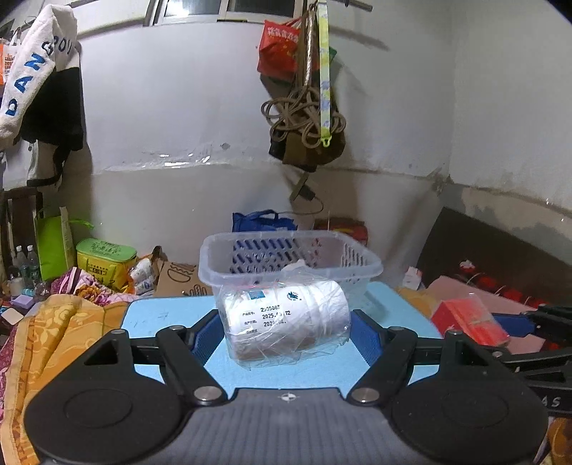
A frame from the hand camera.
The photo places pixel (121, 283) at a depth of 96 centimeters.
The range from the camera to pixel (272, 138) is 87 centimeters.
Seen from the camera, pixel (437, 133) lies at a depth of 116 centimeters.
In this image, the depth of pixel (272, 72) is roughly 84 centimeters.
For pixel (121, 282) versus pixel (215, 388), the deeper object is pixel (121, 282).
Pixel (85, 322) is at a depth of 63 centimeters.
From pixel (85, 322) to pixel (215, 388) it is 84 centimeters.
